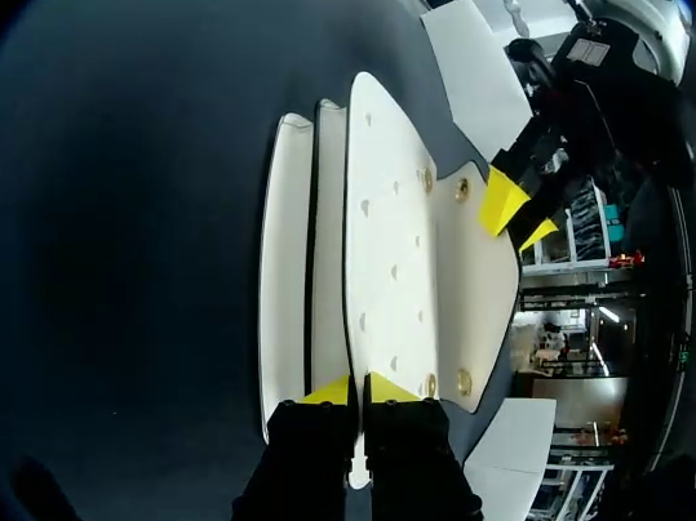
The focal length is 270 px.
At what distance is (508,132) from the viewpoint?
16.41 inches

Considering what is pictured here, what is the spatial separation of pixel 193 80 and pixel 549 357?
13.806ft

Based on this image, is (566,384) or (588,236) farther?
(566,384)

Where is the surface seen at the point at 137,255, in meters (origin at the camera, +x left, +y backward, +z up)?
(0.092, -0.093, 0.003)

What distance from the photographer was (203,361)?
0.110 meters

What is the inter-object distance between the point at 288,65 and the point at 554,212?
225mm

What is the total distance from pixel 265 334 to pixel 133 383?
0.243 feet

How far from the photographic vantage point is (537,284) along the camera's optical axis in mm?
2242

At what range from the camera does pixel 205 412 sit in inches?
4.13

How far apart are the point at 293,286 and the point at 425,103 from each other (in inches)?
13.11

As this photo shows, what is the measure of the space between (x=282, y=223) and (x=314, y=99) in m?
0.106

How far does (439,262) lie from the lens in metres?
0.186

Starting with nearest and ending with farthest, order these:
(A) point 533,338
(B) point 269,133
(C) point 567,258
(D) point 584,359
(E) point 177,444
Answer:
(E) point 177,444 → (B) point 269,133 → (C) point 567,258 → (D) point 584,359 → (A) point 533,338

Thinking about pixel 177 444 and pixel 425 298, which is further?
pixel 425 298

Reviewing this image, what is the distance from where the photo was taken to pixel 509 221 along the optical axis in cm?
16.2

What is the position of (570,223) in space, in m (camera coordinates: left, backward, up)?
(-1.962, -1.822, 0.354)

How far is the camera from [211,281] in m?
0.119

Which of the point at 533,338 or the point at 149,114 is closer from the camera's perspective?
the point at 149,114

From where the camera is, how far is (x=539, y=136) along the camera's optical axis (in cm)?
11.8

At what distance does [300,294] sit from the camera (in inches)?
5.45

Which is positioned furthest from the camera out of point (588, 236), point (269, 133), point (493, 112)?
point (588, 236)

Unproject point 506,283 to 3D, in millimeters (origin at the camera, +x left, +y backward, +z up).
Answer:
(-100, -151, -13)

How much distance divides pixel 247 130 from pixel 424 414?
16.1 cm
